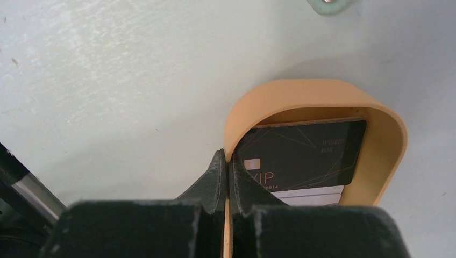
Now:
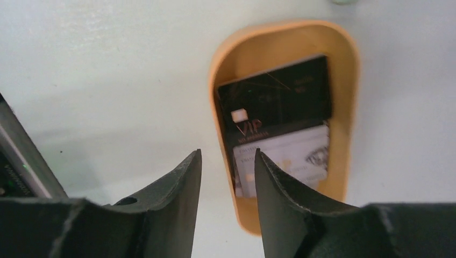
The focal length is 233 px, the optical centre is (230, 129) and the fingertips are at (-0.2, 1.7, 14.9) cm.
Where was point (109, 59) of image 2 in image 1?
[105, 120]
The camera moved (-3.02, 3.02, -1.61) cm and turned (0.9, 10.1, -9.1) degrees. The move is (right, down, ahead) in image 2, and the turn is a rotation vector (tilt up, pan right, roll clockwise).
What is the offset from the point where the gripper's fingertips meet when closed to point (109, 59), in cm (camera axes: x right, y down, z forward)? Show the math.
In image 1: (105, 120)
Lens distortion: small
Without the rotation = (105, 120) rotated by (-0.9, -10.1, 9.1) degrees = (50, 97)
Parallax in x = 50 − 109 = -59 px
Pixels from centre = 50 − 230 = -180 px
Depth = (focal length × move right − pixels from centre × move ahead) / parallax = (233 × (-3.02) − (-180) × (-1.61)) / (-59) = (-703.66 − 289.8) / (-59) = -993.46 / (-59) = 16.8 cm
Right of the camera = (x − centre x) × depth / focal length = (109 − 230) × 16.8 / 233 = -8.7 cm
Down from the camera = (y − centre y) × depth / focal length = (59 − 129) × 16.8 / 233 = -5.0 cm
From the fingertips = (right, down, depth) − fingertips = (-8.7, -5.0, 16.8) − (-0.2, 1.7, 14.9) = (-8.5, -6.7, 1.9) cm
Is that point where the fingertips would close? no
